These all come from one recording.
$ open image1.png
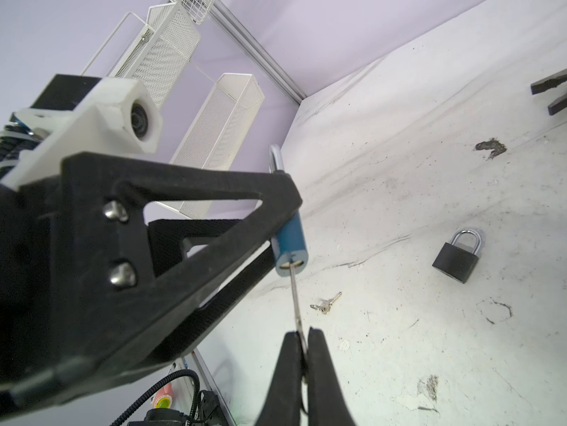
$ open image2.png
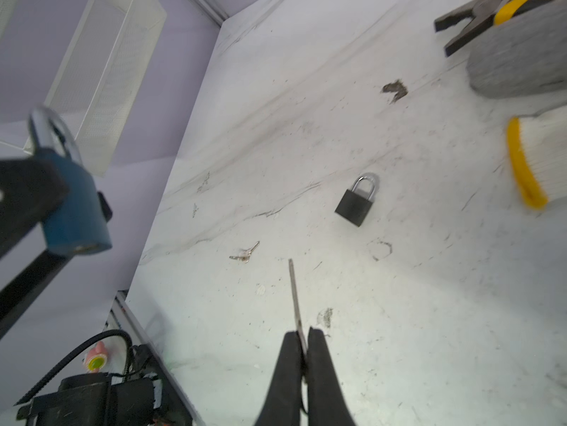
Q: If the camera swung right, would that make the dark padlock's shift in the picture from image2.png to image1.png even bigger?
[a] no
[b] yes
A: a
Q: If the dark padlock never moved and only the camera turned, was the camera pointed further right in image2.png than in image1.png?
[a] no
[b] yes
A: b
